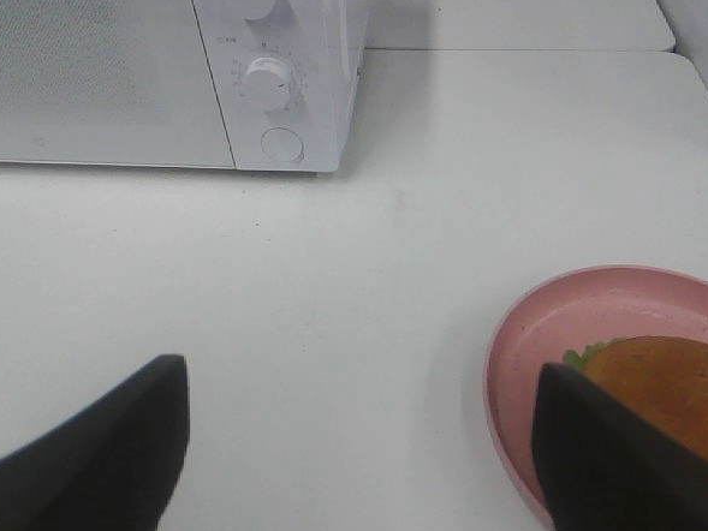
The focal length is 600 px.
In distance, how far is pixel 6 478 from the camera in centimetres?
7.5

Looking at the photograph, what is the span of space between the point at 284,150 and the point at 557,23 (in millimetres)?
388

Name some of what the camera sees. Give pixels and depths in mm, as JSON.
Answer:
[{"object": "pink plate", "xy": [582, 309], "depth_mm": 413}, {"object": "burger", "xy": [686, 393], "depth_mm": 284}]

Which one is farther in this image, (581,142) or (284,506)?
(581,142)

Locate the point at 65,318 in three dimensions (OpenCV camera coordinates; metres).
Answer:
(-0.212, 0.039, 0.453)

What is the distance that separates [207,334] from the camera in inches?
16.98

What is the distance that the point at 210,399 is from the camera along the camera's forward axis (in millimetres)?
400

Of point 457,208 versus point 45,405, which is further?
point 457,208

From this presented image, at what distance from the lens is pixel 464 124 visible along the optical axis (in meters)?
0.57

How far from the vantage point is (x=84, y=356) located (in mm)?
430

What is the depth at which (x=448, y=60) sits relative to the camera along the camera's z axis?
2.123ft

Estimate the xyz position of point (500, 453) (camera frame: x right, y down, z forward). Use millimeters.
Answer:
(81, 103, 334)

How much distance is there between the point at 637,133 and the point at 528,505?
1.201 ft

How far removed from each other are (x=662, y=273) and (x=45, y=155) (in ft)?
1.66

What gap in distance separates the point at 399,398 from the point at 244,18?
0.891ft

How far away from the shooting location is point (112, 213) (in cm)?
52.3

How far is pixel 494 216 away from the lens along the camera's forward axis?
48.8 cm

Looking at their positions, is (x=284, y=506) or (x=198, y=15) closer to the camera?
(x=284, y=506)
